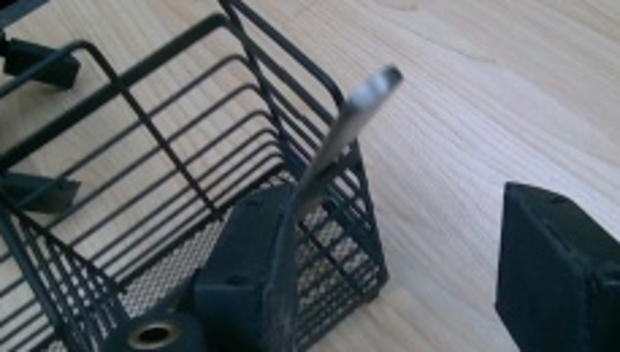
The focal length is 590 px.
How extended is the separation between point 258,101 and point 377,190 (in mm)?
95

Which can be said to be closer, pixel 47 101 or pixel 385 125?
pixel 385 125

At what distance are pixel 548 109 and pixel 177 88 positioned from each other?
0.216 m

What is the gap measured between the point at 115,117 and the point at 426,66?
0.189 metres

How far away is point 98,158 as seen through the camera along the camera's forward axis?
1.148 ft

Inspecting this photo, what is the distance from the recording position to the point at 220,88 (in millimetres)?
357

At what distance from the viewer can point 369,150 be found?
0.313m

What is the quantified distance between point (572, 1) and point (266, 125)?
0.195m

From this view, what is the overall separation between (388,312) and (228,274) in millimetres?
202

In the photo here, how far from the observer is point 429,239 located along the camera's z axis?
11.01 inches

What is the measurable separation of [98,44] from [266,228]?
353 mm

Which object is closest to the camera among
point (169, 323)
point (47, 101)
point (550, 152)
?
point (169, 323)

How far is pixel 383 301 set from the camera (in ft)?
0.881

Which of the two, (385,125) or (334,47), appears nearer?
(385,125)

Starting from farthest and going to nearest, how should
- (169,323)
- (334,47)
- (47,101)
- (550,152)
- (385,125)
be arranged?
(47,101) > (334,47) > (385,125) > (550,152) > (169,323)

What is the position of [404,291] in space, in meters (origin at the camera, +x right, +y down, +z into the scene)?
(0.044, 0.053, 0.269)

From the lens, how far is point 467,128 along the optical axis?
1.012 feet

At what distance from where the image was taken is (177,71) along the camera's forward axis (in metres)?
0.372

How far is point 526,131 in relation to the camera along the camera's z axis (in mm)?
300

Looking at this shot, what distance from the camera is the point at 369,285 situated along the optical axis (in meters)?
0.267

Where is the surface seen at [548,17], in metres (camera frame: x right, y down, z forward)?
(0.140, -0.093, 0.337)

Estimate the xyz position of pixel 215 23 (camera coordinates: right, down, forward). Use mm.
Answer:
(-32, -52, 202)

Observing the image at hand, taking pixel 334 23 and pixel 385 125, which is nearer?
pixel 385 125
